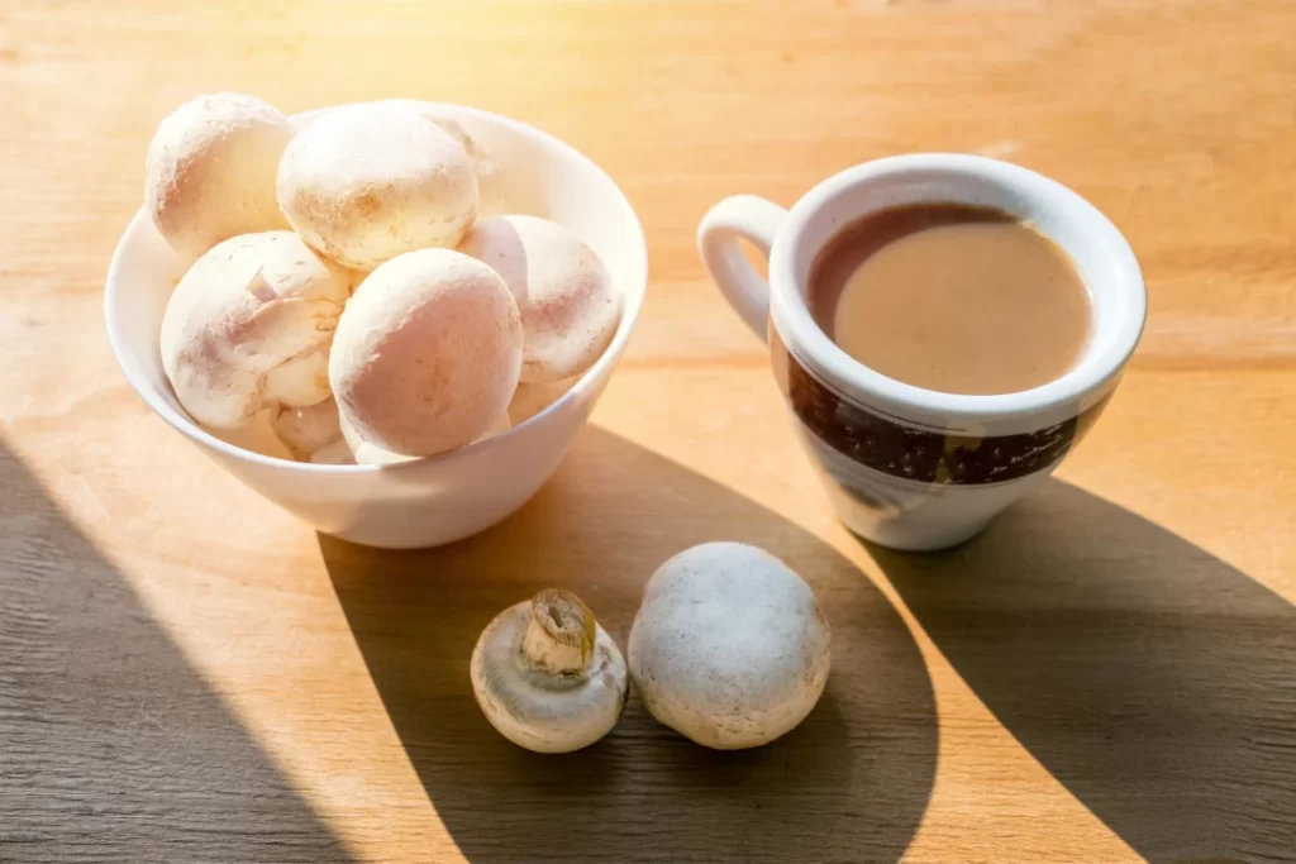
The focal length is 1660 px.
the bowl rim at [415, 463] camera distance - 16.1 inches
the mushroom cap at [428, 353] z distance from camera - 15.6 inches
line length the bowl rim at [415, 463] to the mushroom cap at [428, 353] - 1.2 inches
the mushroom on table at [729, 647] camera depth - 16.4 inches
